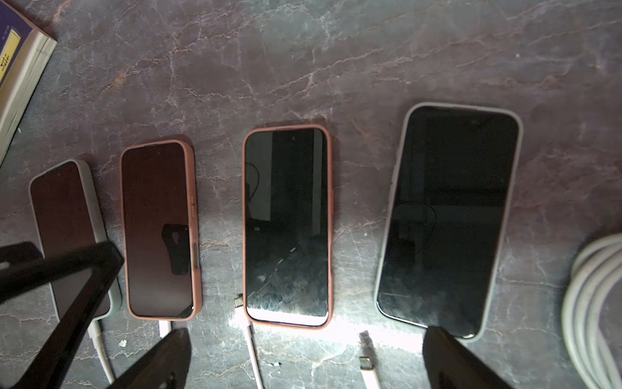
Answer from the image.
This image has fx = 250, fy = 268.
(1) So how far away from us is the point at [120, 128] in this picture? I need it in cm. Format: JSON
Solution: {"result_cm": 24.9}
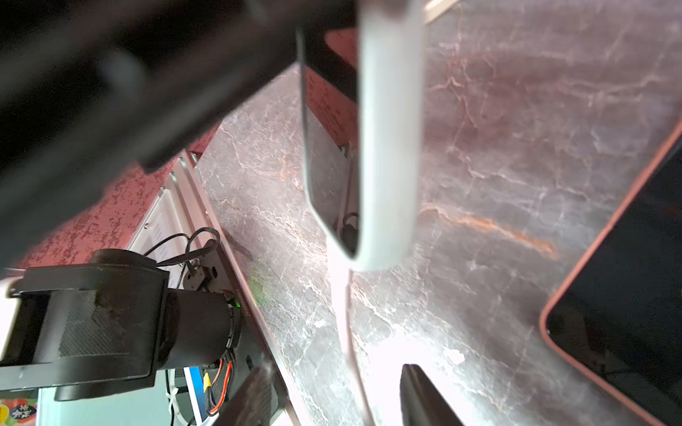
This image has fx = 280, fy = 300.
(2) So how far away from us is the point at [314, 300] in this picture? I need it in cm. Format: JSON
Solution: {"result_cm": 23.6}
